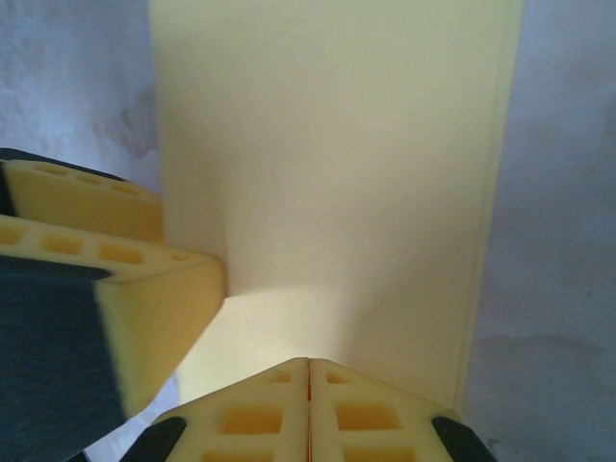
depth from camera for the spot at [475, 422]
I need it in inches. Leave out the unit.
3.1
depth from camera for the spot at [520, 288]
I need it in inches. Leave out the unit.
2.7
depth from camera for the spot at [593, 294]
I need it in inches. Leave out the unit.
2.4
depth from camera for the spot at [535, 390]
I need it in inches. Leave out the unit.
2.7
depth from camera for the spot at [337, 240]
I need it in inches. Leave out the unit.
3.7
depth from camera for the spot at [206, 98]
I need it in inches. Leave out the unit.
4.7
